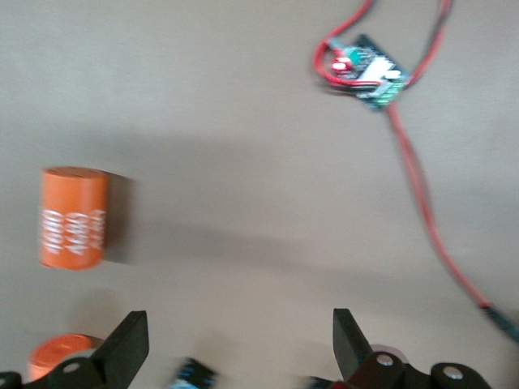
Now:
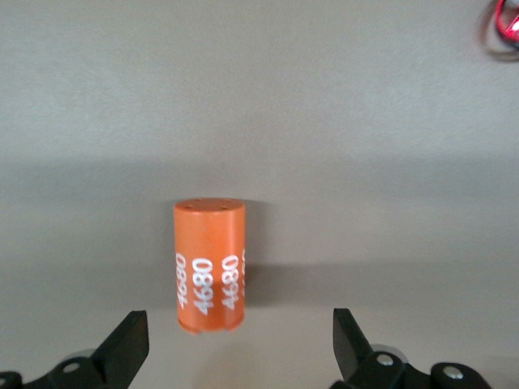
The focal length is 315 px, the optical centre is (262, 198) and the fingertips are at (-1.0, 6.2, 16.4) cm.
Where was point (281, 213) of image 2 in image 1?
[140, 188]
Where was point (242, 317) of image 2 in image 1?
[95, 263]
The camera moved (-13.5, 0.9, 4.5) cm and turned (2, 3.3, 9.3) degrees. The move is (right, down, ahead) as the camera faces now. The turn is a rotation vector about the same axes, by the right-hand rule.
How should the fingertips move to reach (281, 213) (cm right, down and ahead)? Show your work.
In image 1: (140, 188)
Lens distortion: small
Corrected for the turn = (140, 188) rotated by (-2, -3.3, -9.3) degrees = (120, 221)
Parallax in x = 120 - 281 = -161 px
Pixels from centre = 120 - 262 = -142 px
Depth = (focal length · move right - pixels from centre · move ahead) / parallax = (315 · (-13.5) - (-142) · 4.5) / (-161) = (-4252.5 - (-639)) / (-161) = -3613.5 / (-161) = 22.4 cm
Right of the camera = (x - centre x) · depth / focal length = (281 - 262) · 22.4 / 315 = 1.4 cm
Down from the camera = (y - centre y) · depth / focal length = (213 - 198) · 22.4 / 315 = 1.1 cm
From the fingertips = (right, down, depth) - fingertips = (1.4, 1.1, 22.4) - (-1.0, 6.2, 16.4) = (2.4, -5.1, 6.0) cm
Between the fingers? no
